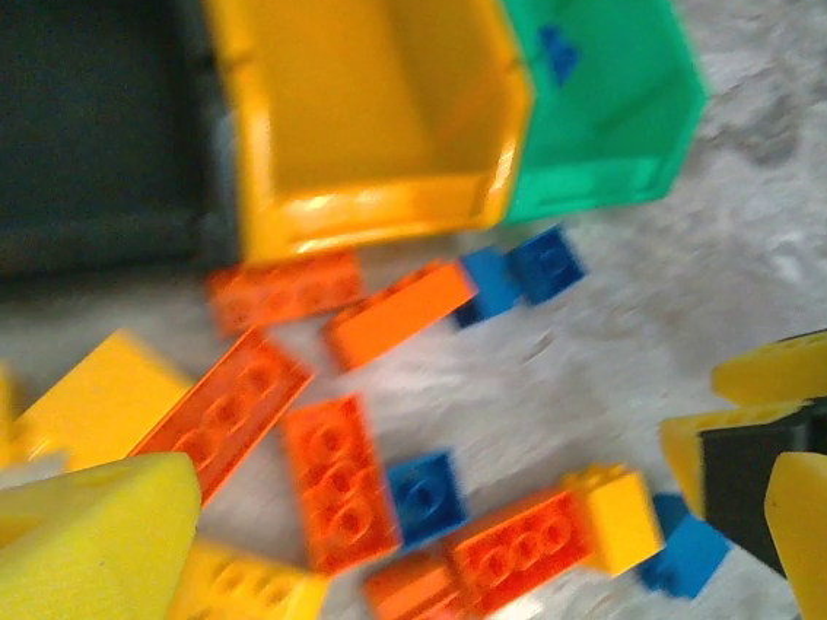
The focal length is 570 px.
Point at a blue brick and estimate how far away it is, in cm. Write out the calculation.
Location: (426, 496)
Opposite edges: (414, 460), (436, 537)
Size in pixels = sqrt((436 - 414)**2 + (537 - 460)**2) = 80 px
Actual size ~ 3.2 cm
Distance = focal length * actual size / size in pixels = 570 * 3.2 / 80 = 22.8 cm
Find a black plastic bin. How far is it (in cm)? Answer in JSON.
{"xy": [118, 152], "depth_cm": 23.6}
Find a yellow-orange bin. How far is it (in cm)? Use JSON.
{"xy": [377, 83], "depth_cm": 30.3}
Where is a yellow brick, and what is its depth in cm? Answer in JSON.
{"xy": [614, 495], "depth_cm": 26.8}
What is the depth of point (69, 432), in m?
0.181
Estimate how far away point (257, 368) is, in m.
0.222
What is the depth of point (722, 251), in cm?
40.0
